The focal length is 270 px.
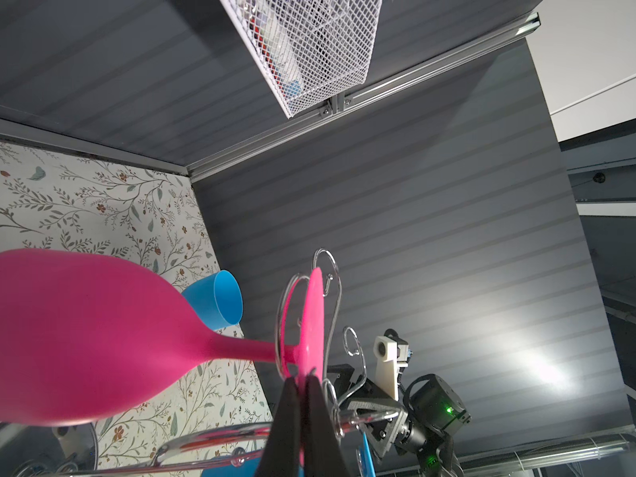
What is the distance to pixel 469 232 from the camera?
74.4cm

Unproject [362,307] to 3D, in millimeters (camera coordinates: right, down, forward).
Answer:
(126, 187, 791)

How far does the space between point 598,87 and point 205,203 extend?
2.35m

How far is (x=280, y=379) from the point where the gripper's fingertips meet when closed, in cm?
83.7

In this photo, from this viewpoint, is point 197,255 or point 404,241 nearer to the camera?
point 197,255

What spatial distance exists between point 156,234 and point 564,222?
0.97 m

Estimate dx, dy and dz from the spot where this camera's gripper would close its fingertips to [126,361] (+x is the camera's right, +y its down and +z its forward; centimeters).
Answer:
(-7.5, -0.2, 1.6)

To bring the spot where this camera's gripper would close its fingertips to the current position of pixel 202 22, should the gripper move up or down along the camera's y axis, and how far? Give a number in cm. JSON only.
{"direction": "up", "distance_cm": 30.2}

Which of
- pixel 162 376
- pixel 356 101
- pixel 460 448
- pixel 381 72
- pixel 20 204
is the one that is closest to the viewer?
pixel 162 376

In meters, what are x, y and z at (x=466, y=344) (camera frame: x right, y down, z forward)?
(0.410, 0.274, 0.774)

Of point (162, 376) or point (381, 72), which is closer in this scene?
point (162, 376)

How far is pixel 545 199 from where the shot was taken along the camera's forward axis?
72.1 cm

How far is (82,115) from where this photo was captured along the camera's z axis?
0.39 meters

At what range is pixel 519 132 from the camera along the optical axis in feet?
2.34

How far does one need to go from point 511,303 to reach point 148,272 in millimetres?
874

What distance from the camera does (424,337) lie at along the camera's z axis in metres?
0.78

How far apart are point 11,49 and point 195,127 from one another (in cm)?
31.4

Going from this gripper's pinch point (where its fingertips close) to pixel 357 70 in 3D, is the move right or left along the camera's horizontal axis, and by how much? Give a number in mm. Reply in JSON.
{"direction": "right", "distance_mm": 50}

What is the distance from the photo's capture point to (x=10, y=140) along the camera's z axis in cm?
32.8

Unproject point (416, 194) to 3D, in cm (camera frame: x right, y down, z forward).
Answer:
(26.5, -11.3, 74.8)

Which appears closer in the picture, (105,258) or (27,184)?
(105,258)

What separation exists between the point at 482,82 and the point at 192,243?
825mm

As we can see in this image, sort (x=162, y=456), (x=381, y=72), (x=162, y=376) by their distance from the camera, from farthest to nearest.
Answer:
(x=381, y=72)
(x=162, y=456)
(x=162, y=376)

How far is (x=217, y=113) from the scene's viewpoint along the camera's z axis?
0.55 metres

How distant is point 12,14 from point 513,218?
0.95m

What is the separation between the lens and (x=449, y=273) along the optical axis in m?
0.76

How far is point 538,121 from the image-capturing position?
0.71m
